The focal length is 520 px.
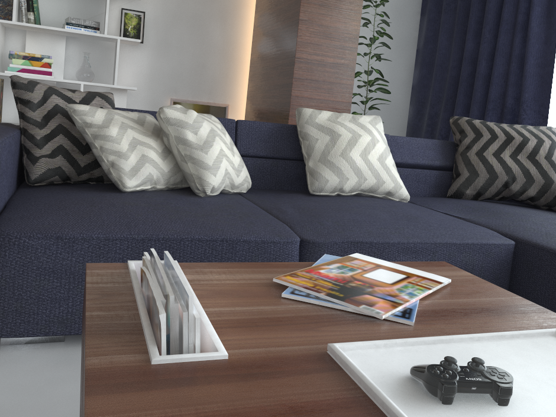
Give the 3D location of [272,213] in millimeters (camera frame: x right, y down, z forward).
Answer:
(-18, 16, 1864)

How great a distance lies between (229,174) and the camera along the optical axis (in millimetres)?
2055

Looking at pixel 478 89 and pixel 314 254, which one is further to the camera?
pixel 478 89

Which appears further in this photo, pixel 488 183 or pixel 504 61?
pixel 504 61

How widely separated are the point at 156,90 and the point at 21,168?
2423 mm

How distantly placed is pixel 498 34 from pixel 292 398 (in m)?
3.91

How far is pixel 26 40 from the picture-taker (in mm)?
3821

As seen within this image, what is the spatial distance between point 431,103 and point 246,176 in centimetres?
294

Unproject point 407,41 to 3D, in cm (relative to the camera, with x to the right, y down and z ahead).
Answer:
(123, -157, 479)

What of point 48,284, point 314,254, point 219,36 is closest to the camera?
point 48,284

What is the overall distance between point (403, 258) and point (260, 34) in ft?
9.58

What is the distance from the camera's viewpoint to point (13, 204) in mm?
1561

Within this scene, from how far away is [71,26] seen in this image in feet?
12.1

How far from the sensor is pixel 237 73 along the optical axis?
4.43m

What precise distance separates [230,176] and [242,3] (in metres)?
2.78

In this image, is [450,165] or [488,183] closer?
[488,183]

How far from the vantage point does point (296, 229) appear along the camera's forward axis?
65.5 inches

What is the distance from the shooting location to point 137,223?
145cm

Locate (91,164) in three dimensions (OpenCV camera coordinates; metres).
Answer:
(-0.70, -0.17, 1.97)

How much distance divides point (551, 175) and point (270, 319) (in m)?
2.25

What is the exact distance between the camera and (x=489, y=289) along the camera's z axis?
1066 mm

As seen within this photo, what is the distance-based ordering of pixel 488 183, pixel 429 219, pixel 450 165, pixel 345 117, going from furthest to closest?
pixel 450 165 > pixel 488 183 > pixel 345 117 > pixel 429 219

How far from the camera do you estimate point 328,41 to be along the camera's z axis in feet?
11.3
